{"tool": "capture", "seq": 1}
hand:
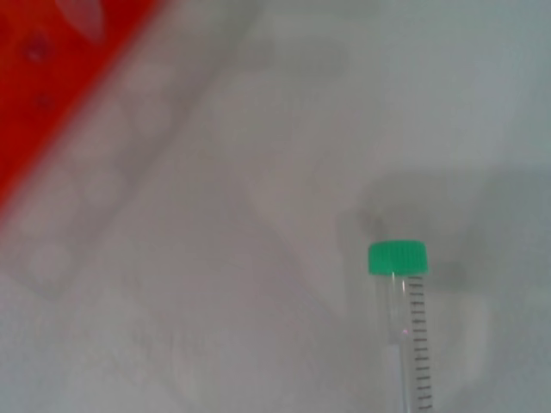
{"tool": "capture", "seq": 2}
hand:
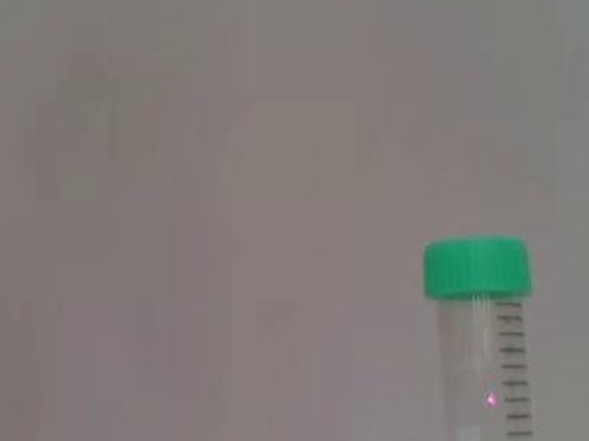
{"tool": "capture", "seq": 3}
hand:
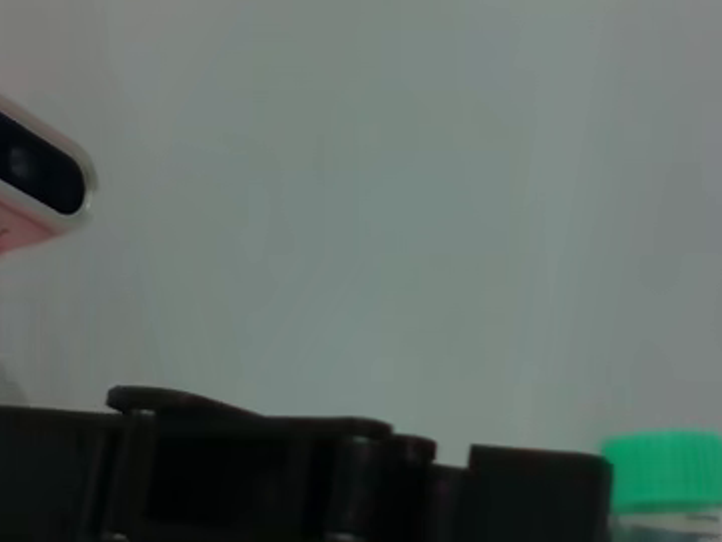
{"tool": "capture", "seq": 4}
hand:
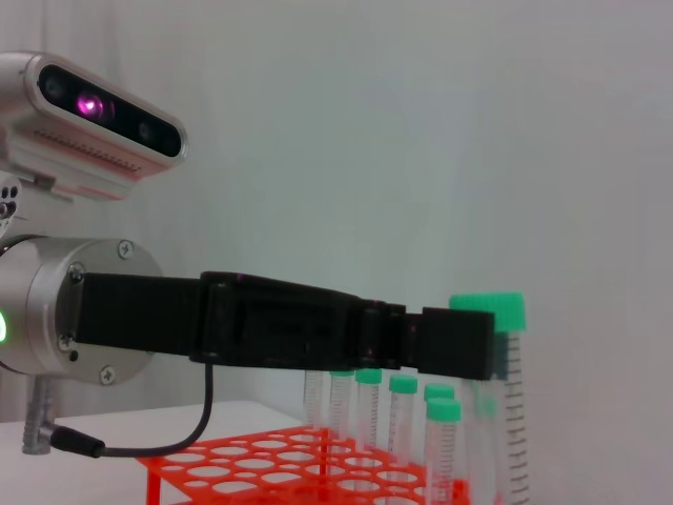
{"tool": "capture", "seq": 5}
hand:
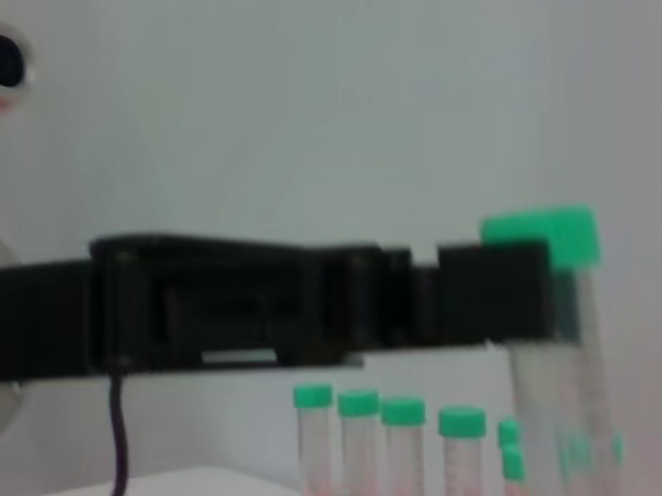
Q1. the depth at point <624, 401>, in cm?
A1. Estimated at 57.0 centimetres.

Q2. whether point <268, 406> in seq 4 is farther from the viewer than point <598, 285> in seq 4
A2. yep

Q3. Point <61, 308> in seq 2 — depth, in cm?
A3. Looks like 52.4 centimetres.

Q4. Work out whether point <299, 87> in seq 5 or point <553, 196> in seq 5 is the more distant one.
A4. It's point <299, 87> in seq 5.

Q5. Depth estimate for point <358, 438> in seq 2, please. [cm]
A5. Depth: 46.2 centimetres.

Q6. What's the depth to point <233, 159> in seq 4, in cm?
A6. I'd say 88.8 centimetres.

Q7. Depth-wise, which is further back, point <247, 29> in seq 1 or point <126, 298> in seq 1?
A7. Point <247, 29> in seq 1 lies farther out.

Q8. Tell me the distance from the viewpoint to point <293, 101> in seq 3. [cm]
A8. About 78.7 centimetres.

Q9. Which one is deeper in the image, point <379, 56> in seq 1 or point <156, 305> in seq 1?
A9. Point <379, 56> in seq 1 lies farther out.

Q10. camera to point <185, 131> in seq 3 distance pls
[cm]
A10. About 87.6 centimetres.

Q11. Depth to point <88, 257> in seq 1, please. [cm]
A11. Close to 25.6 centimetres.

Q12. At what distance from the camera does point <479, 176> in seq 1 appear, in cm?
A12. The depth is 27.3 centimetres.

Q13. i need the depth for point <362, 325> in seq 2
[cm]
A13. Depth: 45.5 centimetres.

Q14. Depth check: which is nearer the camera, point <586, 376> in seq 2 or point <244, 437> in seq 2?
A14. Point <586, 376> in seq 2 sits closer.

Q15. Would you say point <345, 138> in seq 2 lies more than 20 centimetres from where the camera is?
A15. yep

